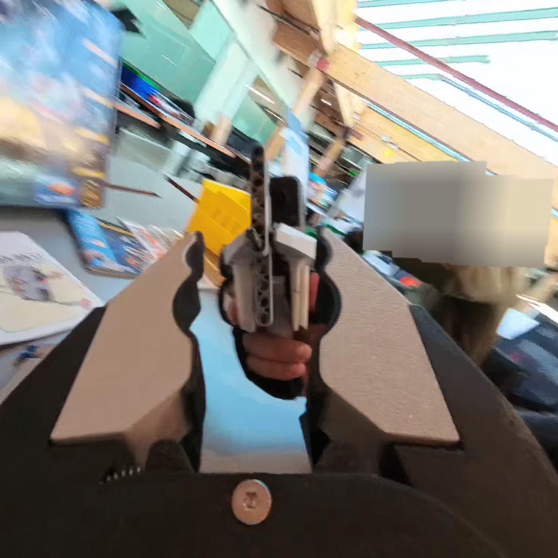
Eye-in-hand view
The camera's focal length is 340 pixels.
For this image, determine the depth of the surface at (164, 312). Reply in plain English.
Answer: It's roughly 9.0 cm from the lens.
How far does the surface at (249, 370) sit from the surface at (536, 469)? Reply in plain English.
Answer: I get 21.5 cm.
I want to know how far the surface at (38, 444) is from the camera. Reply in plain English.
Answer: The camera is 6.1 cm from the surface at (38, 444).
